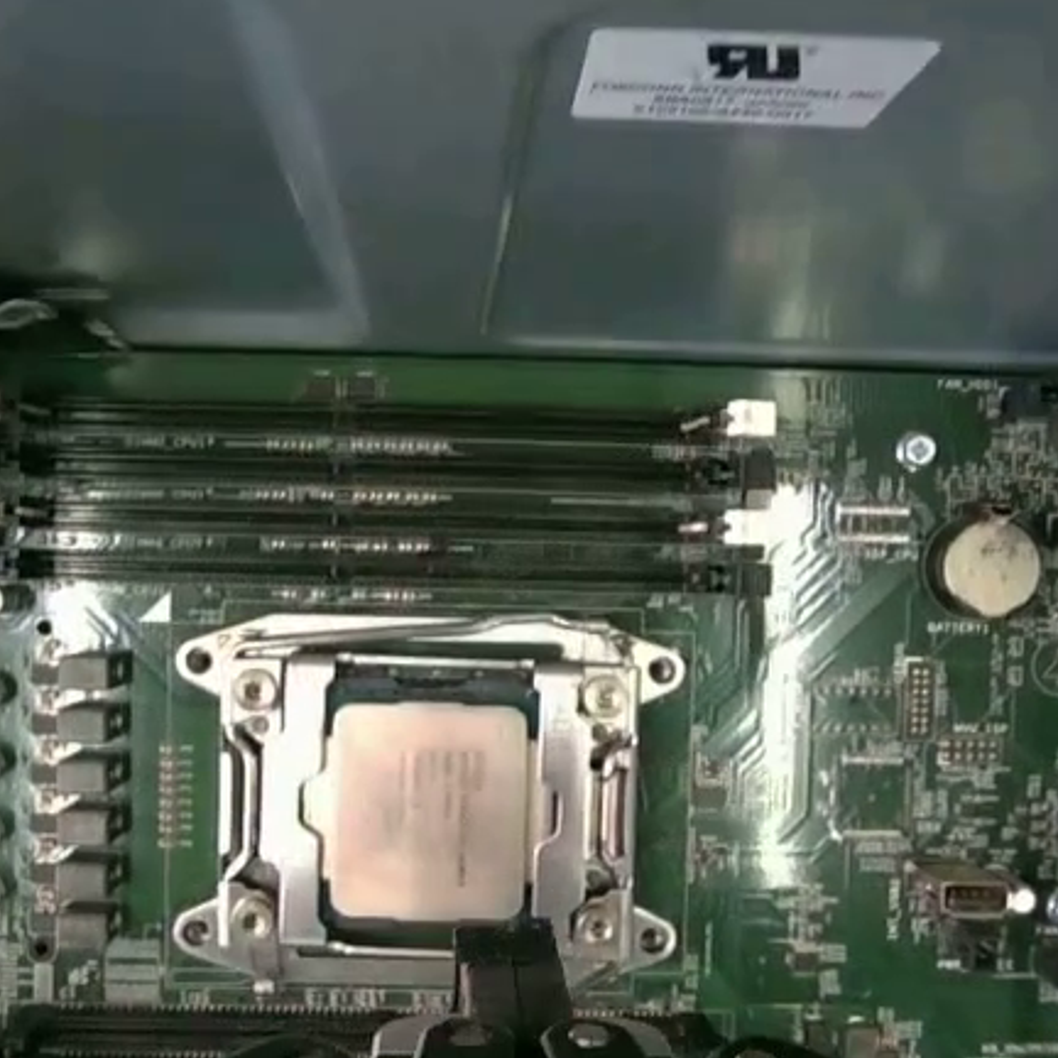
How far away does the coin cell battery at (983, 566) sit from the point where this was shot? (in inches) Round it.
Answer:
8 in
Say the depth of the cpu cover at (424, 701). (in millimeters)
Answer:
193 mm
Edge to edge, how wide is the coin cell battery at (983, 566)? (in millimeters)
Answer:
23 mm
